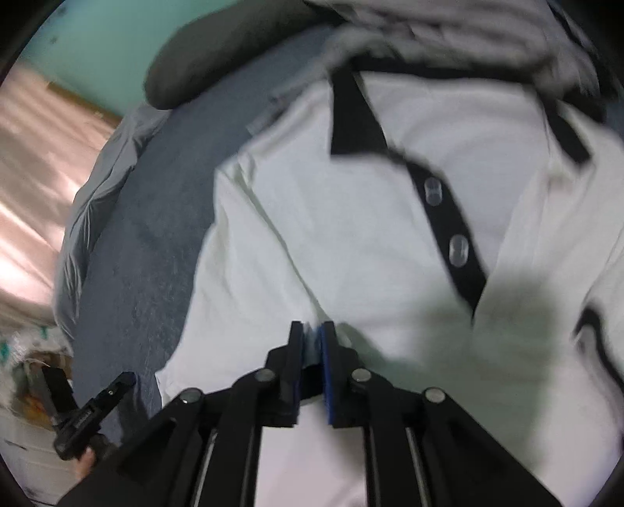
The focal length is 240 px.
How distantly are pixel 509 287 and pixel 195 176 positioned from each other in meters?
0.38

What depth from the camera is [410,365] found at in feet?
0.34

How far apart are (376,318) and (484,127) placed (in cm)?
16.2

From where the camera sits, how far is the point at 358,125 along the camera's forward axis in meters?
0.17

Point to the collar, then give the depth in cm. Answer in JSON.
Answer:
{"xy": [355, 117], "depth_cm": 16.9}

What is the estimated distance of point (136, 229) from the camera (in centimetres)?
37.5

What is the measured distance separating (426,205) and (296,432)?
0.16 m

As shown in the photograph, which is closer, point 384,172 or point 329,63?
point 384,172

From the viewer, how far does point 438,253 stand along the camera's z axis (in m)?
0.12

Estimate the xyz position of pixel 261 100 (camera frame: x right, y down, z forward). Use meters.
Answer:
(-0.078, -0.263, 0.301)

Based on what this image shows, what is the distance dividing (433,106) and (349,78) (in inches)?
3.46

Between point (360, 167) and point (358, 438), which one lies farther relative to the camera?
point (360, 167)

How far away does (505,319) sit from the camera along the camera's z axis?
0.285ft

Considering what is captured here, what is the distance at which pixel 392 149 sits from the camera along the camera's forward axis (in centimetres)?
14.9

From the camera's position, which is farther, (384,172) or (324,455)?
(384,172)

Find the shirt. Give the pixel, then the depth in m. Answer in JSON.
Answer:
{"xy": [351, 234], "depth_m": 0.145}

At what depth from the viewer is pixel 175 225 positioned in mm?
291

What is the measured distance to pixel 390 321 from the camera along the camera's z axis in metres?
0.12

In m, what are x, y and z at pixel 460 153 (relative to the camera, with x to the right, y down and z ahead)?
(0.100, -0.078, 0.125)
